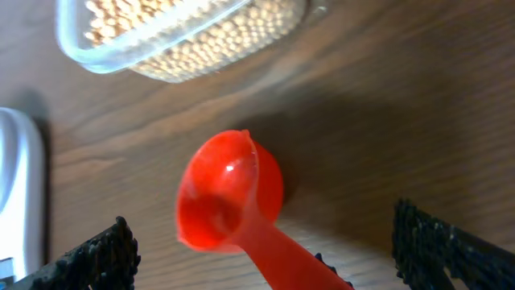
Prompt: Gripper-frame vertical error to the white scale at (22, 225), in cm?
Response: 8.4 centimeters down

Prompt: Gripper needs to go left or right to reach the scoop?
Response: Left

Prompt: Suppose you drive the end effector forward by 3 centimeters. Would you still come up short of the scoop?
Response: Yes

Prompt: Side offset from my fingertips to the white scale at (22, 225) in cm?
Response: 19.9 centimeters left

